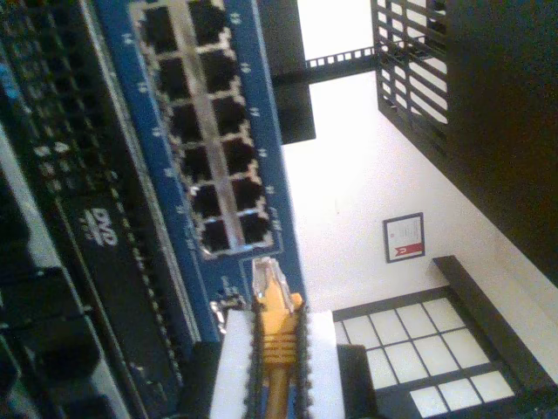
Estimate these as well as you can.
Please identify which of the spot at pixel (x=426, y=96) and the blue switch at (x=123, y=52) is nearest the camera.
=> blue switch at (x=123, y=52)
